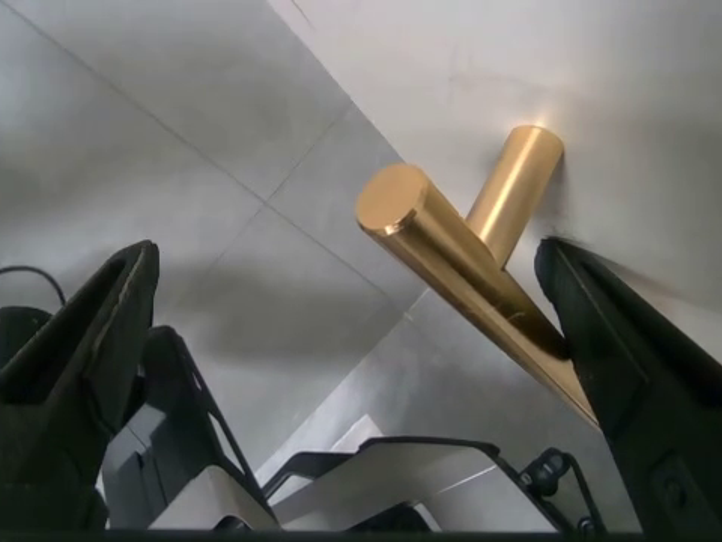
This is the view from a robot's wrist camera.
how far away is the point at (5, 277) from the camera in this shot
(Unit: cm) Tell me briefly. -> Seen from the camera, the point at (5, 277) lies at a depth of 53 centimetres.
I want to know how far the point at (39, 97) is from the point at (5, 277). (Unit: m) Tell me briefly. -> Measured in 3D, the distance from the point at (39, 97) to the point at (5, 277) is 0.22 metres.
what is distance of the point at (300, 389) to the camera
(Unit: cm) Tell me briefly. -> The point at (300, 389) is at a depth of 88 centimetres.
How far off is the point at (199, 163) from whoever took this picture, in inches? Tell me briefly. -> From where the picture was taken, the point at (199, 163) is about 22 inches away.
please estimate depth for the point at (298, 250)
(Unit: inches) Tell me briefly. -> The range from the camera to the point at (298, 250) is 27 inches.
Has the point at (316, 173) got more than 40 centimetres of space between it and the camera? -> yep
